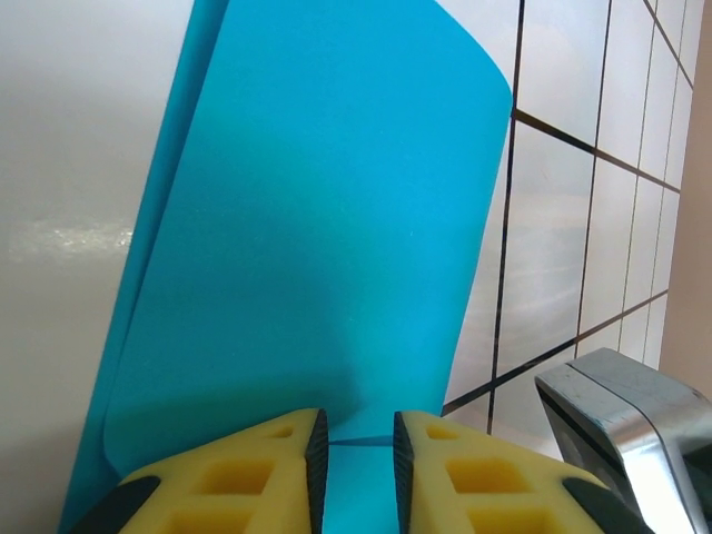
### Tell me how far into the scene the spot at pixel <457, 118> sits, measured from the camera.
It's roughly 0.123 m from the lens.

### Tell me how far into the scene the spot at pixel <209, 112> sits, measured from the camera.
It's roughly 0.072 m from the lens.

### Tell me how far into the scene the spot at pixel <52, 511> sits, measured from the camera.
It's roughly 0.064 m from the lens.

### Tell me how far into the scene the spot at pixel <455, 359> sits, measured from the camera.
It's roughly 0.144 m from the lens.

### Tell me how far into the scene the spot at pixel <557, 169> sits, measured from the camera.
It's roughly 0.191 m from the lens.

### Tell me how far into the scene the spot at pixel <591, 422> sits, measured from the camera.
It's roughly 0.099 m from the lens.

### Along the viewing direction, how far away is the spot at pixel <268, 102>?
0.080 m, roughly.

